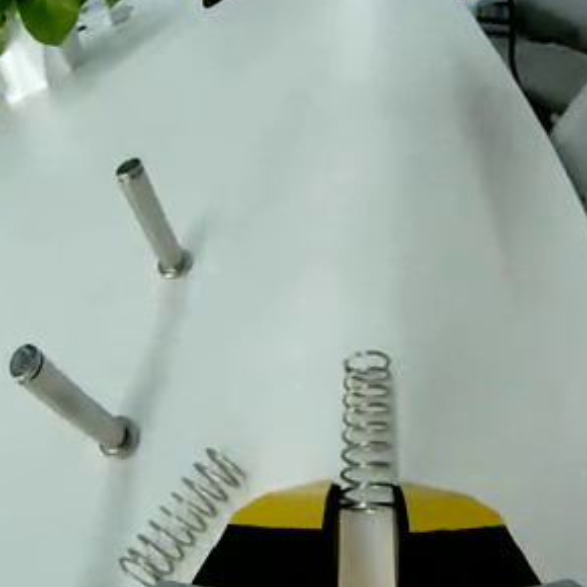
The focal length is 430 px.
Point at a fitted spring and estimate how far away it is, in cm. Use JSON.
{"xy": [367, 474], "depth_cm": 12.9}
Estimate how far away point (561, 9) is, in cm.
111.3
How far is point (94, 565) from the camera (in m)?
0.107
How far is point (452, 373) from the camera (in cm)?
15.1
